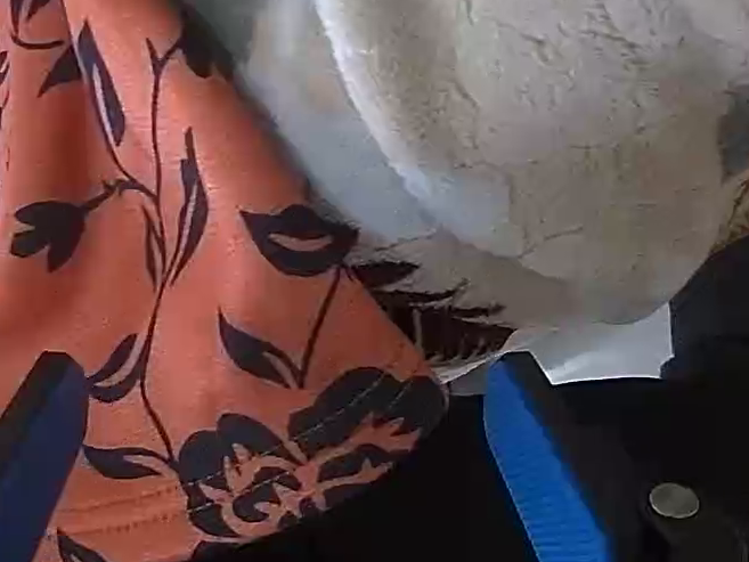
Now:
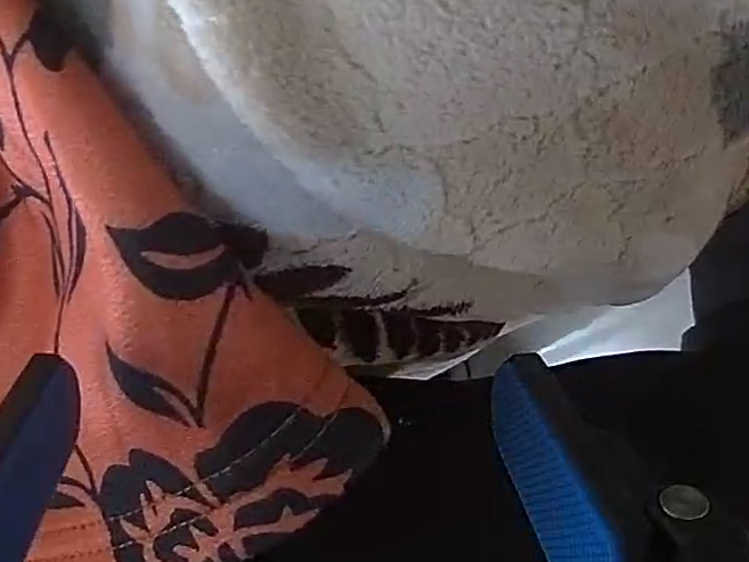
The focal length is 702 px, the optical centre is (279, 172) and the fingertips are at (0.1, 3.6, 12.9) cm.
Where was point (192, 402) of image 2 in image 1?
[297, 366]
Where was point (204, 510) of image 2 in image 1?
[291, 466]
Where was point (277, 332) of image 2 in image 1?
[369, 310]
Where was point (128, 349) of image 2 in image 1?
[244, 318]
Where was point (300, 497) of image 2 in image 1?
[379, 451]
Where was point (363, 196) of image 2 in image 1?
[451, 201]
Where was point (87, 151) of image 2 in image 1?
[225, 147]
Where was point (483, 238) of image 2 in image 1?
[533, 243]
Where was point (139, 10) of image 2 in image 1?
[282, 36]
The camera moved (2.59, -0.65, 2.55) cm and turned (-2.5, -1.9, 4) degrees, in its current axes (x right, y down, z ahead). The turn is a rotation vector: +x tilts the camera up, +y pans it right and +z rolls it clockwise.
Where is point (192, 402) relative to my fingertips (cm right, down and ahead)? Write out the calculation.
In image 1: (297, 366)
Lens distortion: small
Corrected for the turn = (297, 366) rotated by (2.5, 1.9, -4) degrees = (332, 331)
Shift in x = 332 - 192 = 140 px
Pixels from centre = 332 - 279 = 53 px
Depth = (focal length * move right - pixels from centre * move ahead) / shift = (702 * 2.59 - 53 * 2.55) / 140 = (1818.18 - 135.15) / 140 = 1683.03 / 140 = 12.0 cm
Right of the camera ~ -1.6 cm
Down from the camera ~ 4.1 cm
Offset = (right, down, depth) - fingertips = (-1.6, 4.1, 12.0) - (0.1, 3.6, 12.9) = (-1.7, 0.5, -0.9) cm
Between the fingers? yes
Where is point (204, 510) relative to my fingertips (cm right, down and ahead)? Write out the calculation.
In image 1: (291, 466)
Lens distortion: noticeable, but triangulation still works here
Corrected for the turn = (291, 466) rotated by (2.5, 1.9, -4) degrees = (333, 429)
Shift in x = 333 - 204 = 129 px
Pixels from centre = 333 - 279 = 54 px
Depth = (focal length * move right - pixels from centre * move ahead) / shift = (702 * 2.59 - 54 * 2.55) / 129 = (1818.18 - 137.7) / 129 = 1680.48 / 129 = 13.0 cm
Right of the camera ~ -1.5 cm
Down from the camera ~ 6.8 cm
Offset = (right, down, depth) - fingertips = (-1.5, 6.8, 13.0) - (0.1, 3.6, 12.9) = (-1.6, 3.2, 0.1) cm
Between the fingers? no
